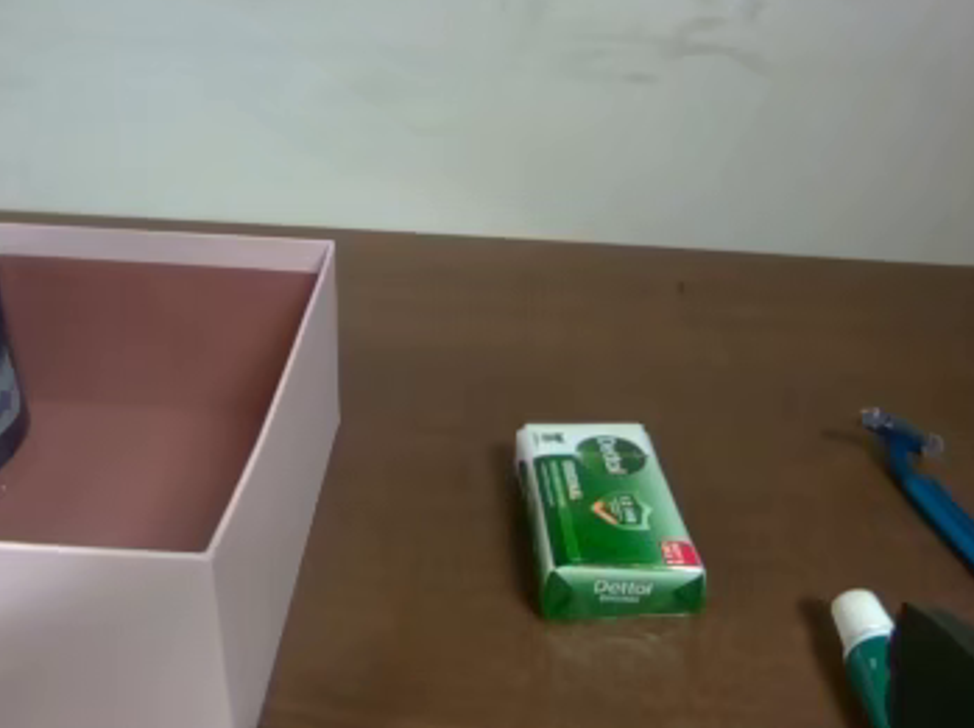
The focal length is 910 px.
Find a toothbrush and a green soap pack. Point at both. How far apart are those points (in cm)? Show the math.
Toothbrush: pixel (908, 444), depth ≈ 40.5 cm
Green soap pack: pixel (618, 556), depth ≈ 31.5 cm
Gap across the image ≈ 15.4 cm
Depth gap = 40.5 - 31.5 = 9.0 cm
Total distance = √(gap across the image² + depth gap²) = √(15.4² + 9.0²) = 17.8 cm
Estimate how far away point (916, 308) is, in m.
0.550
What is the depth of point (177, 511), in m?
0.372
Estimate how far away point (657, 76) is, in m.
0.567
